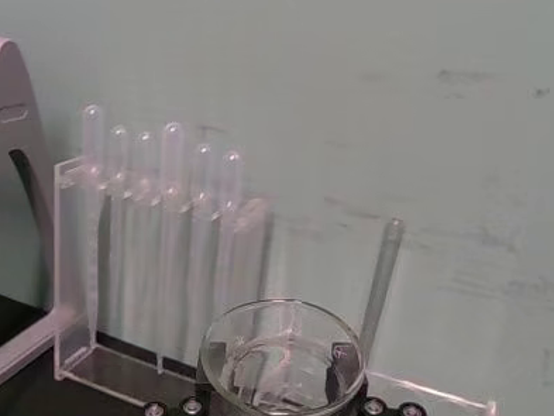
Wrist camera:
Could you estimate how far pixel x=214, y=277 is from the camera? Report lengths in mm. 462 mm, roughly.
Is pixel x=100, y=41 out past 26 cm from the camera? yes
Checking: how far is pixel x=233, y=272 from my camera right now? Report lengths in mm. It's 451 mm away.
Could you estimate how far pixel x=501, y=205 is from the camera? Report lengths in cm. About 36.7 cm.
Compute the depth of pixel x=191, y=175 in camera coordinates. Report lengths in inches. Close to 15.4 in.
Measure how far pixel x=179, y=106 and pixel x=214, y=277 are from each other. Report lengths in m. 0.143 m
